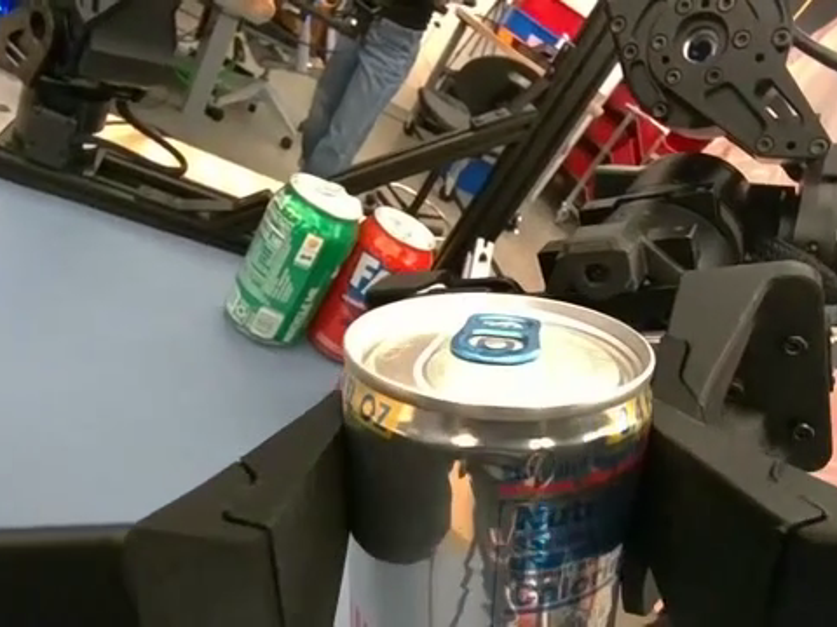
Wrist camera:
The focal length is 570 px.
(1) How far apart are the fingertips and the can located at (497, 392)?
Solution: 3 cm
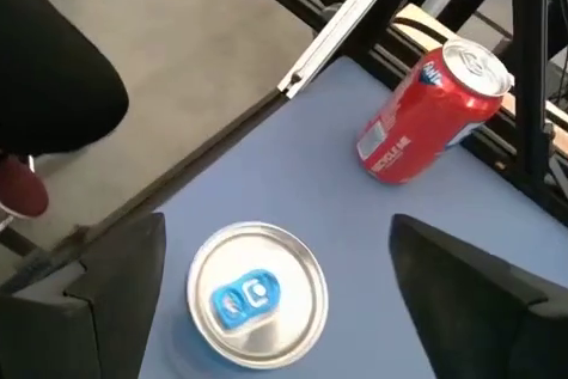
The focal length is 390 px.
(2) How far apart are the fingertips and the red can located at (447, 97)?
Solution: 21 cm
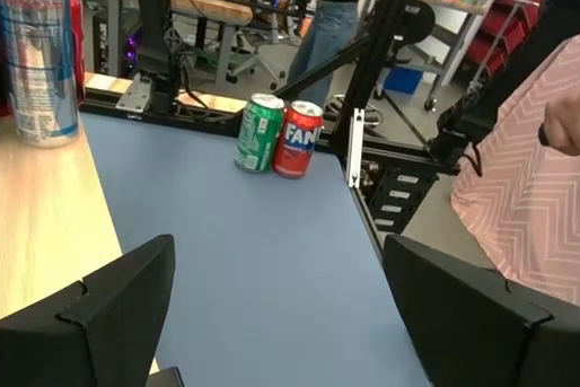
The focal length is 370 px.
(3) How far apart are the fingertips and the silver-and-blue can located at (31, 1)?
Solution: 26 cm
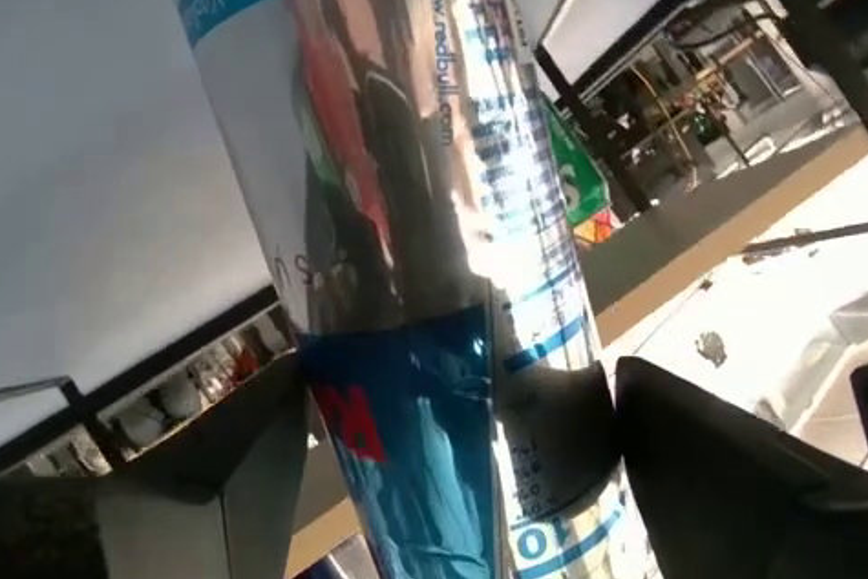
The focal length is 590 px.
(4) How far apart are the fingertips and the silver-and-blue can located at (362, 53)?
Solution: 6 cm
